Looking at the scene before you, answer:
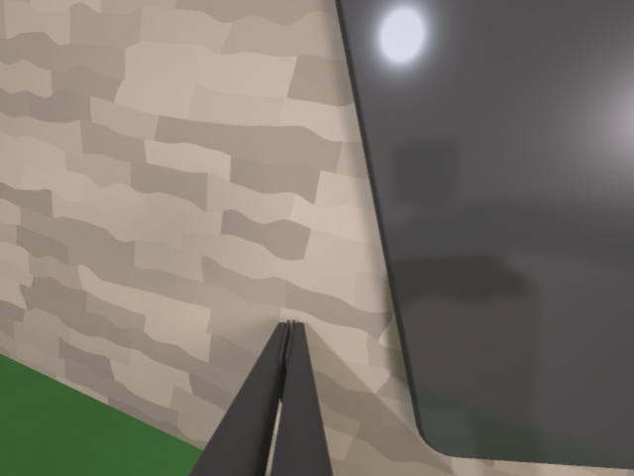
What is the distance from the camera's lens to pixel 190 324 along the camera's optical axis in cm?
11.8

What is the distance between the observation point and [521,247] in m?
0.073

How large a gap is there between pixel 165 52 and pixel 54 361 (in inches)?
5.91

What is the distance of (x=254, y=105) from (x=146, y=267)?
0.074m

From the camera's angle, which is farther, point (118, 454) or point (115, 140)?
point (118, 454)

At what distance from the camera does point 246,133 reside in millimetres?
97

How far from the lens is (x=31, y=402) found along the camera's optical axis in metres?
0.365

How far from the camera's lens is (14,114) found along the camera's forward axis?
0.126m

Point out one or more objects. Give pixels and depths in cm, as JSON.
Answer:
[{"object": "phone", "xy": [505, 217], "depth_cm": 7.2}]

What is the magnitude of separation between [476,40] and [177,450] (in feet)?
1.406

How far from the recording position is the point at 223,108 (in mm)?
98

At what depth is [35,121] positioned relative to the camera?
124 millimetres

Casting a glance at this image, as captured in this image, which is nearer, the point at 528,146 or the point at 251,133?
the point at 528,146

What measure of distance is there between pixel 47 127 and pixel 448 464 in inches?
7.44

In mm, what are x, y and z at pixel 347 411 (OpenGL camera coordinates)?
(10, -58, -105)

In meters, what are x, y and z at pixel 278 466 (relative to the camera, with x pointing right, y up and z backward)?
(-0.006, -0.037, -0.050)

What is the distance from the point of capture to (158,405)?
132mm

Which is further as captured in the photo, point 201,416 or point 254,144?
point 201,416
